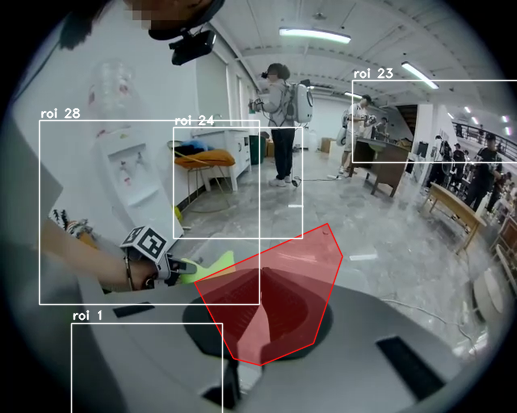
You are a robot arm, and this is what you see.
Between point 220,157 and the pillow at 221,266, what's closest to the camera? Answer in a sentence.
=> In this photo, of point 220,157 and the pillow at 221,266, the one closer to the camera is the pillow at 221,266.
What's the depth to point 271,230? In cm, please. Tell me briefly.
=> Looking through the camera, point 271,230 is about 98.6 cm away.
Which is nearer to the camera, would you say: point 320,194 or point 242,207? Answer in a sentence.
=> Between point 320,194 and point 242,207, the one that comes first in depth is point 242,207.
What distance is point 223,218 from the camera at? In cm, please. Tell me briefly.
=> The camera is separated from point 223,218 by 114.6 cm.
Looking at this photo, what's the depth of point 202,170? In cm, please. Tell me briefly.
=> Along the camera's viewing axis, point 202,170 is 156.7 cm out.
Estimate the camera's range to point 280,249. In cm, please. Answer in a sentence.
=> In this image, the depth of point 280,249 is roughly 82.1 cm.
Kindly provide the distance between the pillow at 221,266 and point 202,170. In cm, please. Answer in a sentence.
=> Measured point to point, the pillow at 221,266 and point 202,170 are 157.7 cm apart.
